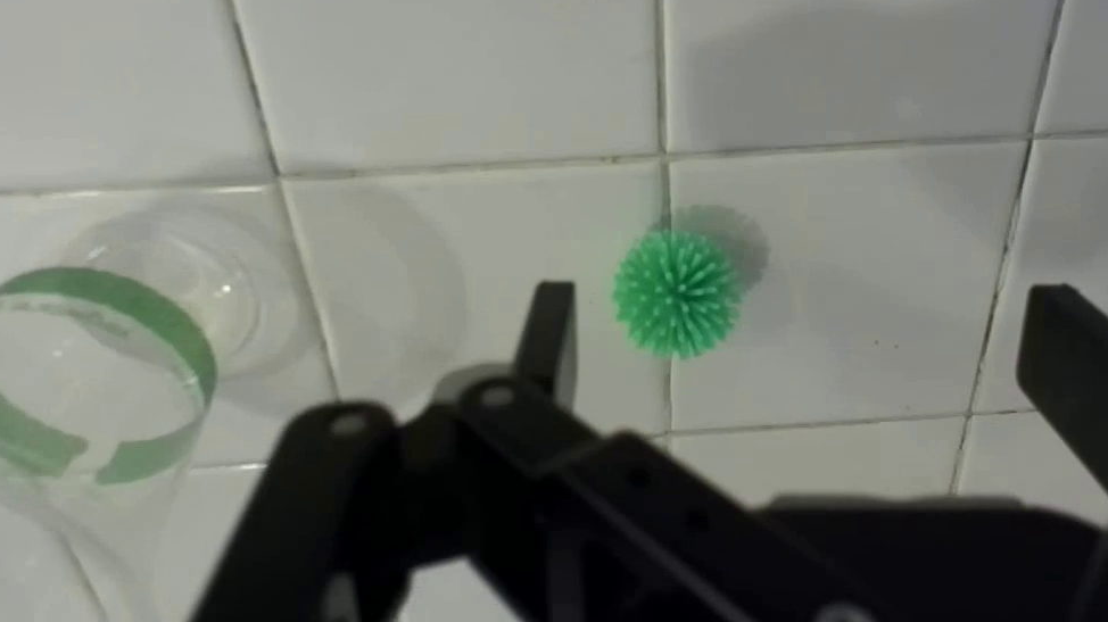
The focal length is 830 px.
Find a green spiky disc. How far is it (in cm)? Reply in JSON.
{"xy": [676, 288], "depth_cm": 24.7}
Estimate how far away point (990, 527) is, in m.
0.092
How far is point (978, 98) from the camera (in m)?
0.244
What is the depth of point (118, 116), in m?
0.230
